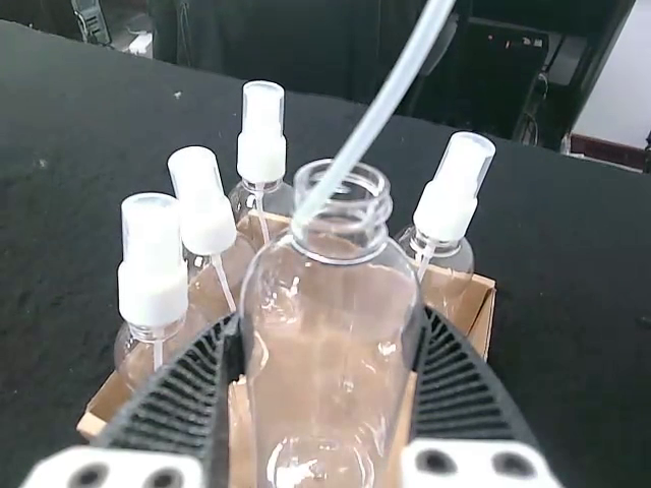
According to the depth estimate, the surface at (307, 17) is 71 cm from the camera.
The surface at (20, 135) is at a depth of 39 cm.
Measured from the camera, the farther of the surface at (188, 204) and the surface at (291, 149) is the surface at (291, 149).
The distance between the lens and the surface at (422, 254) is 20 cm.
